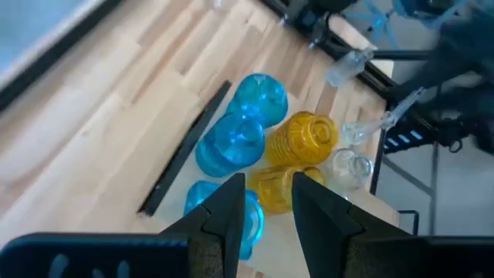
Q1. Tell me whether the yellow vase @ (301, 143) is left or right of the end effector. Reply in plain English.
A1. From what I can see, right.

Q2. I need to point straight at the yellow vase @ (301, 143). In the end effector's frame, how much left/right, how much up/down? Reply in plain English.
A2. Move the gripper 5.5 centimeters right and 5.3 centimeters down.

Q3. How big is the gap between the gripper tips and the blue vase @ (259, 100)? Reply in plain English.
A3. 19.2 centimeters in a straight line.

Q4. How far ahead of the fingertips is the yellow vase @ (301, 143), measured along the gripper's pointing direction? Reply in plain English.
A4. About 19.6 centimeters, forward only.

